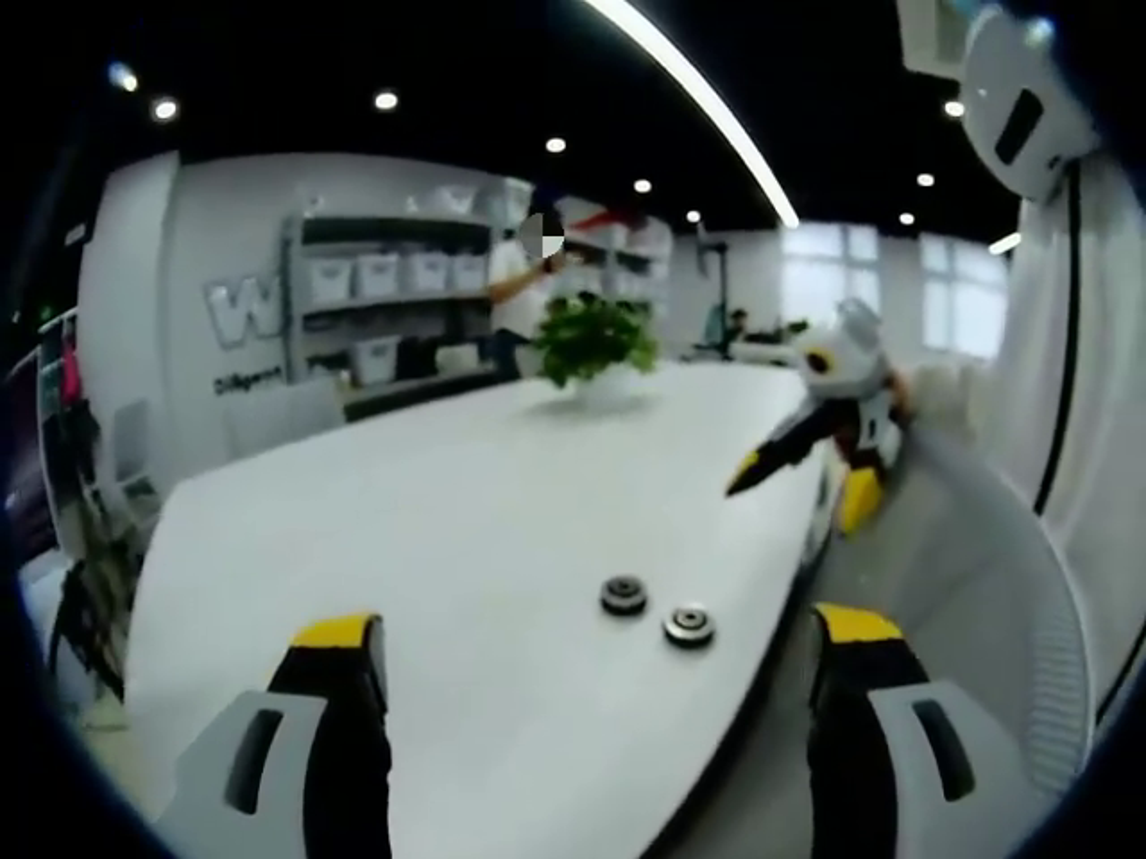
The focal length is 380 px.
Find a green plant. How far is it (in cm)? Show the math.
Position in the image: (591, 331)
Edges: (536, 347), (649, 326)
Size in pixels = sqrt((649 - 536)^2 + (347 - 326)^2) = 115 px
Real size: about 30.1 cm
Depth = focal length * real size / size in pixels = 380 * 30.1 / 115 = 99.5 cm
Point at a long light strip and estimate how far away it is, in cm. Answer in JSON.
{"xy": [729, 126], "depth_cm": 208.7}
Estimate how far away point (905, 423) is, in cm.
26.9
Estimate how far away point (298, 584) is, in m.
0.321
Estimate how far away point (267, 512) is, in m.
0.472
